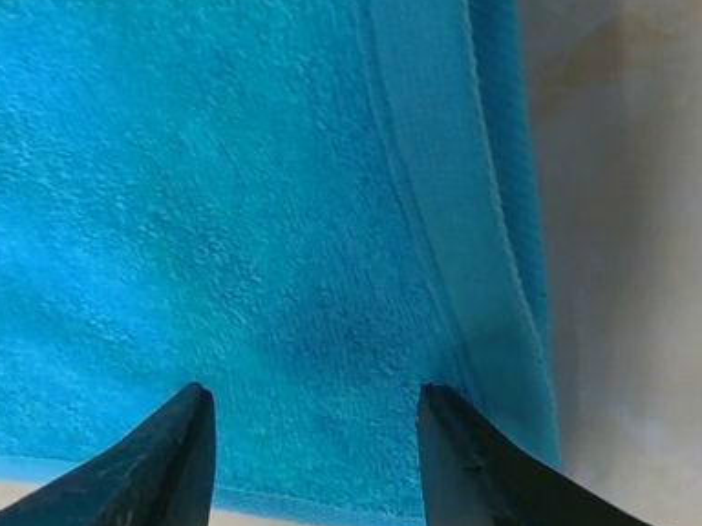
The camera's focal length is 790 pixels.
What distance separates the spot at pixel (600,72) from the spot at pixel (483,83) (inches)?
0.7 inches
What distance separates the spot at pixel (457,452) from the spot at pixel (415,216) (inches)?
1.9 inches
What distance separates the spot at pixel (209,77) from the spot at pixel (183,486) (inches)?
2.9 inches
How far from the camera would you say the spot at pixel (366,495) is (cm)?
17.1 centimeters
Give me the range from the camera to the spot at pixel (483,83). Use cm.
12.8 centimeters
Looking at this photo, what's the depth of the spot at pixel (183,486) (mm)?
112 millimeters
